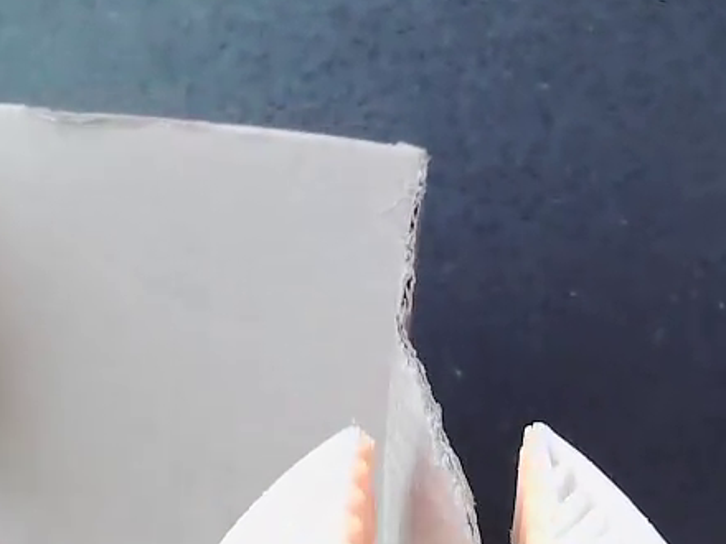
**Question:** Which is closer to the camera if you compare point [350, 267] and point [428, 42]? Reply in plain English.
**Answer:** Measured from the camera, the closer of point [350, 267] and point [428, 42] is point [350, 267].

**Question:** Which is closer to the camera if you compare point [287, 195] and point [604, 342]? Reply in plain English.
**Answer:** Measured from the camera, the closer of point [287, 195] and point [604, 342] is point [287, 195].

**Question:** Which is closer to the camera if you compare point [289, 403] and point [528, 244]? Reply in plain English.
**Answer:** Measured from the camera, the closer of point [289, 403] and point [528, 244] is point [289, 403].

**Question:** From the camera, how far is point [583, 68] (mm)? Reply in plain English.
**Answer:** The estimated depth of point [583, 68] from the camera is 284 millimetres.

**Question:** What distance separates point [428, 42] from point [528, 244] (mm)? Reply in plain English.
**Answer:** The Euclidean distance from point [428, 42] to point [528, 244] measures 80 millimetres.

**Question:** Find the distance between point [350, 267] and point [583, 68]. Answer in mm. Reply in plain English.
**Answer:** The real-world distance between point [350, 267] and point [583, 68] is approximately 152 millimetres.

